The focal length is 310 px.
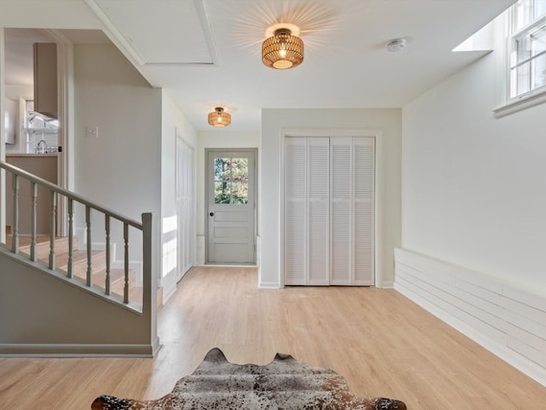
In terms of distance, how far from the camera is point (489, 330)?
250 cm

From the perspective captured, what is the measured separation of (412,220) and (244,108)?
2.60 m

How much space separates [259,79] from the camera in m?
3.15

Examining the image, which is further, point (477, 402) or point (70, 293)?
point (70, 293)

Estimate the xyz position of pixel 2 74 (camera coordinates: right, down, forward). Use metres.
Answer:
(-2.14, -1.03, 2.39)

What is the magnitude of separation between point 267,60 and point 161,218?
209 centimetres

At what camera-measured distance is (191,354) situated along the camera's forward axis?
2.32 metres

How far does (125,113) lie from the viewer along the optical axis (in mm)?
3430

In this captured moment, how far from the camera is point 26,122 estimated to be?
5.46 meters

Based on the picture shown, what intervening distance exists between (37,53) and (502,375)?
17.6 ft

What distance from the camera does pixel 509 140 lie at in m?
2.44

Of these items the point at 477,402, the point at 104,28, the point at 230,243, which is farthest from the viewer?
the point at 230,243

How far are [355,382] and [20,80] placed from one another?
6.42m

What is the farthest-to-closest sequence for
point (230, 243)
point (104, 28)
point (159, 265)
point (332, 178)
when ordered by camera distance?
point (230, 243)
point (332, 178)
point (159, 265)
point (104, 28)

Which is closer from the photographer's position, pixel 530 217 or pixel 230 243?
pixel 530 217

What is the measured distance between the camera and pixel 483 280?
2.56 meters

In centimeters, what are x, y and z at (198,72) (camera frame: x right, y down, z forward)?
(-72, -127, 296)

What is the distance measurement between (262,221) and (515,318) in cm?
271

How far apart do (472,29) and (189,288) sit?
3.95 meters

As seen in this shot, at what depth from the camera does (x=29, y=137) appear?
18.0 ft

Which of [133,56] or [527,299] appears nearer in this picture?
[527,299]

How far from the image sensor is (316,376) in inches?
73.6

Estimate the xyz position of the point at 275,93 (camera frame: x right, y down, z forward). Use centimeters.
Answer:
(3, -128, 358)
